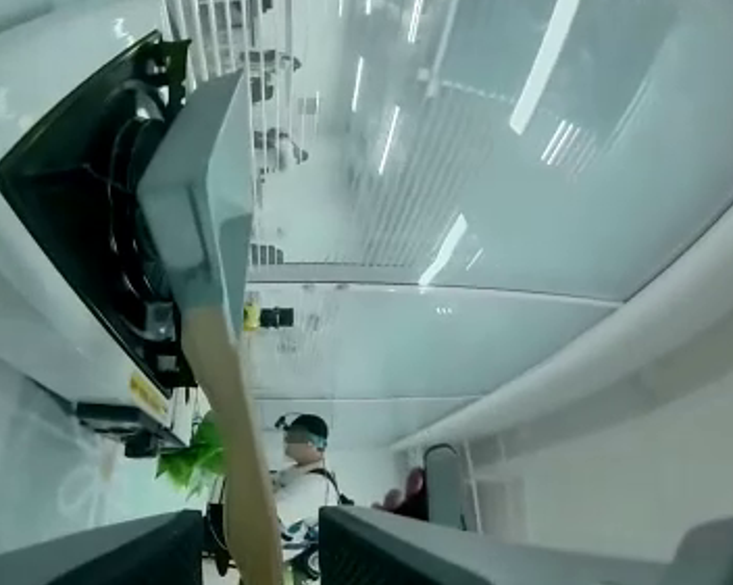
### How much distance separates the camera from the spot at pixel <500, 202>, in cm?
76.2 centimeters.

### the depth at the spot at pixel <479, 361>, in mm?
1512 millimeters.

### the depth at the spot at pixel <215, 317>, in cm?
12.9 centimeters.

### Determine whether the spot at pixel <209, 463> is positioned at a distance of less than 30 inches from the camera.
Yep.

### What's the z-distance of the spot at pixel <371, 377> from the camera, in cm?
153.6 centimeters.

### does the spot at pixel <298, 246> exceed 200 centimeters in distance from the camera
Nope.

